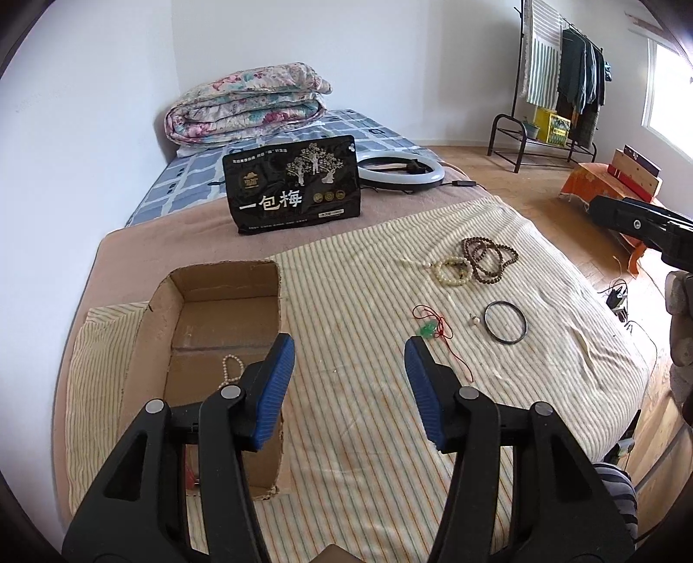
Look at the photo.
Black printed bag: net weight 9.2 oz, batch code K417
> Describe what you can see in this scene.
A bright room with white walls and a wooden floor has a bed covered with a striped cloth. An open cardboard box, some beaded strands, a dark ring and a red cord with a green piece lie on the cloth. Behind them are a black printed bag and a folded floral quilt.
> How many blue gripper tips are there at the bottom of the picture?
Two blue tips
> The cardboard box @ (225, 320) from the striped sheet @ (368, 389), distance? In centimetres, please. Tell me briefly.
I get 19.7 cm.
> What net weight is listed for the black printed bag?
9.2 oz
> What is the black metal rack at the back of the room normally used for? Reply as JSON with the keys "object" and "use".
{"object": "black metal rack", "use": "hanging clothes"}
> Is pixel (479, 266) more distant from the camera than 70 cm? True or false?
false
